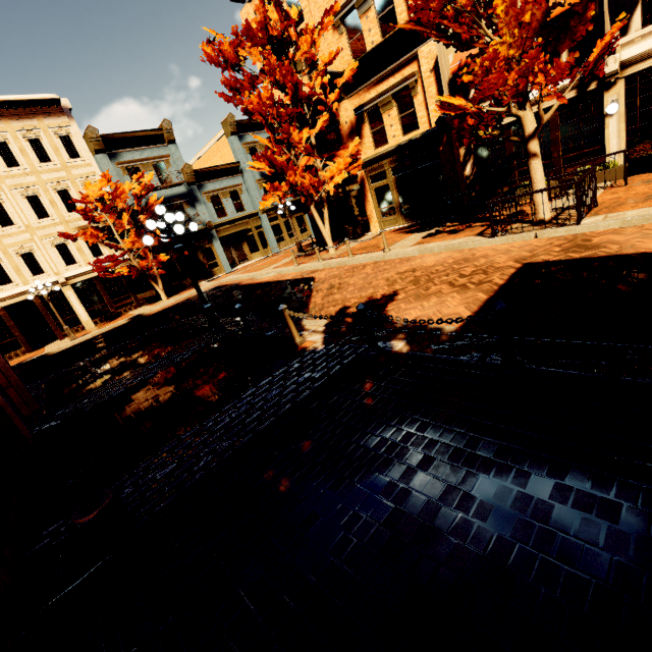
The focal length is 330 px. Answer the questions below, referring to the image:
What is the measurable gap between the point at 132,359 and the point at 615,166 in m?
17.3

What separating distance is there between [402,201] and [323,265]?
652 cm

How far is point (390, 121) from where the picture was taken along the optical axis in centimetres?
1616

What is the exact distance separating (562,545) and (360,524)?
1.34 m

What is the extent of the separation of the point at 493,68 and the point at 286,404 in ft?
29.3

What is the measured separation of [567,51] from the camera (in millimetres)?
11195

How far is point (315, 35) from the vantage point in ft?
45.7

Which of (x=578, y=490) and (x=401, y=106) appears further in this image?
(x=401, y=106)

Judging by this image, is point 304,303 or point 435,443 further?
point 304,303

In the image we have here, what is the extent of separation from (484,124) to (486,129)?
0.64 feet

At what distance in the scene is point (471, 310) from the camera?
19.0ft

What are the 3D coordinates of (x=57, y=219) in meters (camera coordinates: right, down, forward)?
(-16.92, -6.71, 20.55)

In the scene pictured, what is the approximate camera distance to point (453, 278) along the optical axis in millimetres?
7668

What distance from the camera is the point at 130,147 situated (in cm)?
2262

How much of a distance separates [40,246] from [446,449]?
25.9m

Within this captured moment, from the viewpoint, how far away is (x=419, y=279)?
8.48 metres

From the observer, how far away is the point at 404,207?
17734mm

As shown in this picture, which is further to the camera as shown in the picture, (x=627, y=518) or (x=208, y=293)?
(x=208, y=293)

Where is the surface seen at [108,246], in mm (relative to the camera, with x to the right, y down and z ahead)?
(-14032, -5159, 21031)

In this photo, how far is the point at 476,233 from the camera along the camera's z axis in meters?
10.7

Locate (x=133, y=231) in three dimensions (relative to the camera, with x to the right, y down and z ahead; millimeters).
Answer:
(-13355, -6554, 22672)

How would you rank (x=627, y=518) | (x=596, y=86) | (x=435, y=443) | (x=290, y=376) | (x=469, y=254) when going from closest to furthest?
(x=627, y=518)
(x=435, y=443)
(x=290, y=376)
(x=469, y=254)
(x=596, y=86)

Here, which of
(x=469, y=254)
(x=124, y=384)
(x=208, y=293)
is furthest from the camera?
(x=208, y=293)
